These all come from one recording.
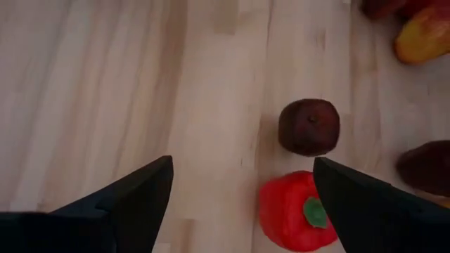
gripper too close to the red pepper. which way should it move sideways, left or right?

left

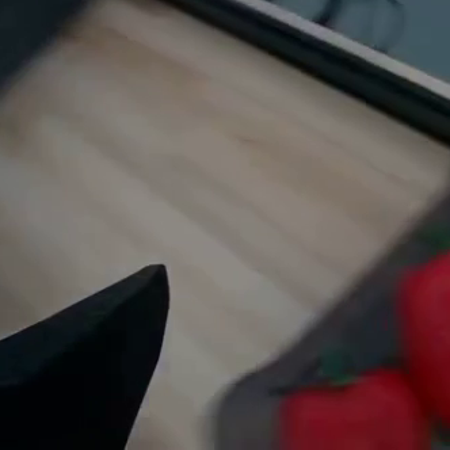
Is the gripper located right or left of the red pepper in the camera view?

left

